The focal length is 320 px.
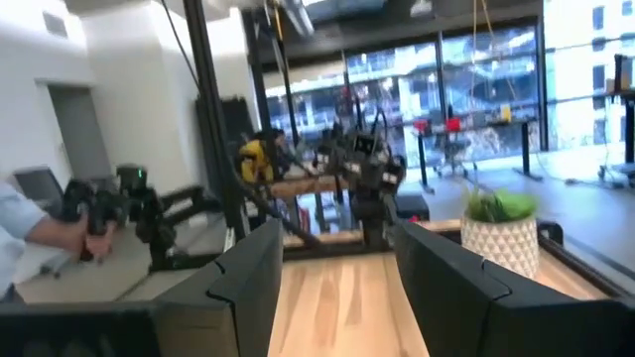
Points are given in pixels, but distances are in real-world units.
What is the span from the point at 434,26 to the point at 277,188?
3.82 metres

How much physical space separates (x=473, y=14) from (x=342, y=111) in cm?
222.4

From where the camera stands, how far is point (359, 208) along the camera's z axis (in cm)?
80.7

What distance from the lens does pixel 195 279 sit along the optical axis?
0.06m

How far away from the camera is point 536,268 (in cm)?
60.0

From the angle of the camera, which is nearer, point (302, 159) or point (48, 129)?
point (302, 159)

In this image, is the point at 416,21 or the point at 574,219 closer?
the point at 574,219

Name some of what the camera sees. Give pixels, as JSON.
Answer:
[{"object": "person", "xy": [29, 238]}]

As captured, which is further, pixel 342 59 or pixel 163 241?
pixel 342 59

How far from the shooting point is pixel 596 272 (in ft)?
1.90

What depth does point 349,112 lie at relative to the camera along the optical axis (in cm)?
471.1

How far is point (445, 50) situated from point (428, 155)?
1.49m

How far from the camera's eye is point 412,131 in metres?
4.70

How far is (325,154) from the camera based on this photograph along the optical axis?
66.9 cm

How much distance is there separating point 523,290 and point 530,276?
0.66m

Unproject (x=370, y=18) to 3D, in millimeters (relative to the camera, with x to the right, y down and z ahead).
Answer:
(772, -2240, 4544)

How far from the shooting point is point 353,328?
551 millimetres

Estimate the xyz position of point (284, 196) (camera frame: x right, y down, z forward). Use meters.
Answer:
(-0.193, 0.121, 1.983)
